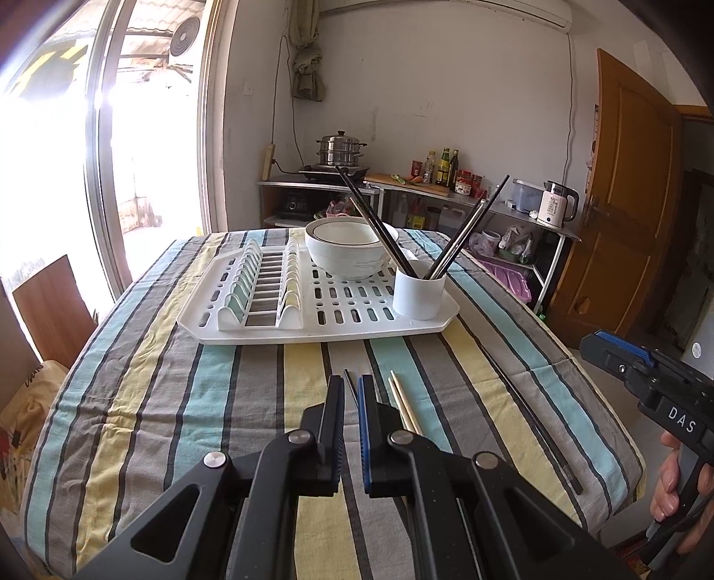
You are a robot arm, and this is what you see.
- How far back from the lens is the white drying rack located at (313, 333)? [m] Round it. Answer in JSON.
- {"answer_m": 0.33}
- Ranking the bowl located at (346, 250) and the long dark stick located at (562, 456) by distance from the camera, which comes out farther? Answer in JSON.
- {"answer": "bowl"}
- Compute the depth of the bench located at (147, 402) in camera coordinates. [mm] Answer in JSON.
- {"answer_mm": 219}
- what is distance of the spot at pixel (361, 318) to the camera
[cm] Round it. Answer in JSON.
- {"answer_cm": 36}
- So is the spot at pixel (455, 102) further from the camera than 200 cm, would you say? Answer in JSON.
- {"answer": false}
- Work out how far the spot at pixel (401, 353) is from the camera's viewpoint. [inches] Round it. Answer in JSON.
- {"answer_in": 13}
